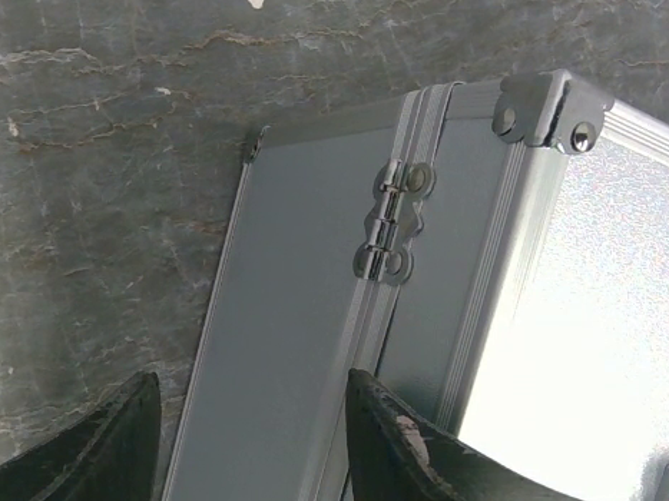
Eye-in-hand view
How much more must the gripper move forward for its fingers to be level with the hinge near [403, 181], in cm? 3.9
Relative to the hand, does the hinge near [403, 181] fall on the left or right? right
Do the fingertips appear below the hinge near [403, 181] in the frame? yes
